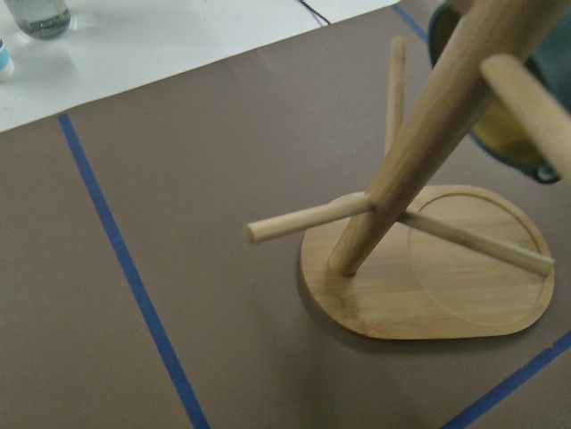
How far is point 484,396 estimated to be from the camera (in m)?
0.32

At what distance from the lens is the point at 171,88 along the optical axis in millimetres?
440

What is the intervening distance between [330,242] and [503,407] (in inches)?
7.31

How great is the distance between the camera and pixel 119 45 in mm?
511

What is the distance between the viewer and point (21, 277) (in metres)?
0.33

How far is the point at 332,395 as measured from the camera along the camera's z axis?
0.31 metres

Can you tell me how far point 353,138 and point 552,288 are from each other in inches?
9.14

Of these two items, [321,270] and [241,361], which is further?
[321,270]

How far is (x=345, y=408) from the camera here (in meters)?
0.31

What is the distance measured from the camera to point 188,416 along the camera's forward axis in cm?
29.5

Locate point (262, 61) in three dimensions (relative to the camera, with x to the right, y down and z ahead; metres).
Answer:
(-0.027, -0.178, 0.476)

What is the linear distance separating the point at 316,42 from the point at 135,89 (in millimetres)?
221

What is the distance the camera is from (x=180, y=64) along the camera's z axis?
0.50 meters

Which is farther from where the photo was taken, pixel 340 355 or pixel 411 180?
pixel 340 355

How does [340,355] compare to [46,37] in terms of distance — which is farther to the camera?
[46,37]

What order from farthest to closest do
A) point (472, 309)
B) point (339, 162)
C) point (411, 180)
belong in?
point (339, 162)
point (472, 309)
point (411, 180)

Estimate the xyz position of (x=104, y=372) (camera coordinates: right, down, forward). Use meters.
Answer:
(-0.132, 0.113, 0.302)

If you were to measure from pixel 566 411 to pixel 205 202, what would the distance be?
34.3 centimetres

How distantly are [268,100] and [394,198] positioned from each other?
26.1cm

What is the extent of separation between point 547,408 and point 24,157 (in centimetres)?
49.4

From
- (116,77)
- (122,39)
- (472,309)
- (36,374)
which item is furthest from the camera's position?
(122,39)

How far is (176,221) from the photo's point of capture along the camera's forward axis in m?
0.37

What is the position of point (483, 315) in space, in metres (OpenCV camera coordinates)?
(0.165, 0.082, 0.347)
